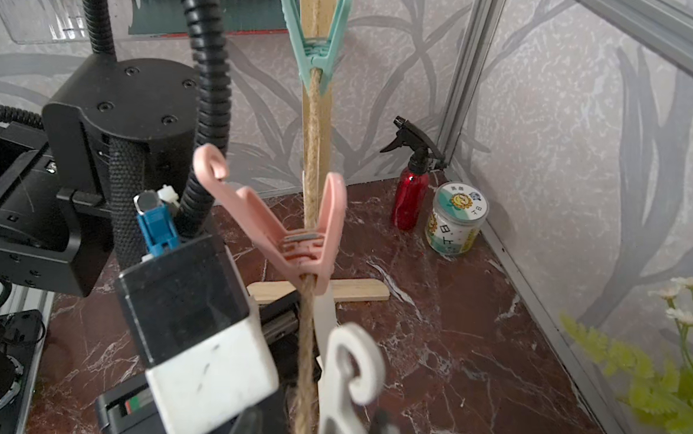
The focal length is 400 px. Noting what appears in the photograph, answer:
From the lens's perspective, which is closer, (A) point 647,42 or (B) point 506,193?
(A) point 647,42

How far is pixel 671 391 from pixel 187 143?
32.5cm

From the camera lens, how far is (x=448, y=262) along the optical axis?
68.6 centimetres

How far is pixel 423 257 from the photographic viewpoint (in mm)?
688

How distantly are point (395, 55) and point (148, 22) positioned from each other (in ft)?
1.308

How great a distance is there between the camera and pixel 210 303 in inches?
4.19

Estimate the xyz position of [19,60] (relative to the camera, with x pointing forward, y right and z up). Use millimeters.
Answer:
(512, -464, 206)

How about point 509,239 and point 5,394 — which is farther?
point 509,239

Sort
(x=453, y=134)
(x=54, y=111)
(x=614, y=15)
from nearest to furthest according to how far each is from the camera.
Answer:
(x=54, y=111) → (x=614, y=15) → (x=453, y=134)

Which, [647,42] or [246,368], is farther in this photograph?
[647,42]

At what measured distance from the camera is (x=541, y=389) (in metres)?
0.572

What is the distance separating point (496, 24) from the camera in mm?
656

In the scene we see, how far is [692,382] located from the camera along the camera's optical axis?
29.9 cm

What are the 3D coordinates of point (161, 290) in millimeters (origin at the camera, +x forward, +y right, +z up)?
(104, -50, -18)

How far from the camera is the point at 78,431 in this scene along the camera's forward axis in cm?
47.2

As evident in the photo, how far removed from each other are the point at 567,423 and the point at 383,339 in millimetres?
245

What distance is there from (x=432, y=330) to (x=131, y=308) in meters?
0.552

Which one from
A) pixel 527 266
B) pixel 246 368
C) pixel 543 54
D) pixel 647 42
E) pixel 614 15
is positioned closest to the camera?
pixel 246 368

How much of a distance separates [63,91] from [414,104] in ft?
2.224

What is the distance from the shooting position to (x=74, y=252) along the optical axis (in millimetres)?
195

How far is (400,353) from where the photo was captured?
0.580m

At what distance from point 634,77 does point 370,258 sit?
1.343 ft

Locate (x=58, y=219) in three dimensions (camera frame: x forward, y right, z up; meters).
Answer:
(0.198, -0.153, -0.001)
